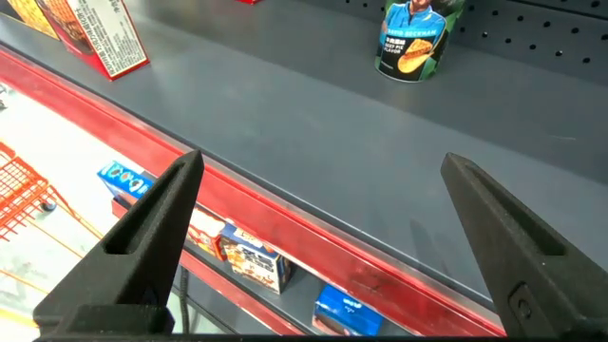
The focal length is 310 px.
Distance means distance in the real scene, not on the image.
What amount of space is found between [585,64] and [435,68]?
0.158m

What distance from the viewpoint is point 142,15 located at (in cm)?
41.9

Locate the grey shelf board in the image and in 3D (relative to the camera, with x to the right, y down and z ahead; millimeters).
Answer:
(313, 123), at (10, -45, 294)

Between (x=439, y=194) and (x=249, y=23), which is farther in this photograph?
(x=249, y=23)

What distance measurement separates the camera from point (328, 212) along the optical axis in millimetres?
237

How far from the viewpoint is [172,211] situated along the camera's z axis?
9.2 cm

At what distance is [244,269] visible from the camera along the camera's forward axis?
23.00 inches

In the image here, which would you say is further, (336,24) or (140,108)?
(336,24)

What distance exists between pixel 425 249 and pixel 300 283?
1.318 ft

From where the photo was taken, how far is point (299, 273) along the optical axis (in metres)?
0.590

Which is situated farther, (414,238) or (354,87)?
(354,87)

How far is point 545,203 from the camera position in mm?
248

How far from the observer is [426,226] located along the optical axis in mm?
231

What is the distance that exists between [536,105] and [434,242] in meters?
0.216

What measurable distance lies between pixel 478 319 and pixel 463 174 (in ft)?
0.465

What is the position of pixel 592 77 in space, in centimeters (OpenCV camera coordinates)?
(31.3, -10.2, 33.6)

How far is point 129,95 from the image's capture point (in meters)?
0.315

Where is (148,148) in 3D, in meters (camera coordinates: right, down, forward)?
(-0.146, -0.022, 0.293)
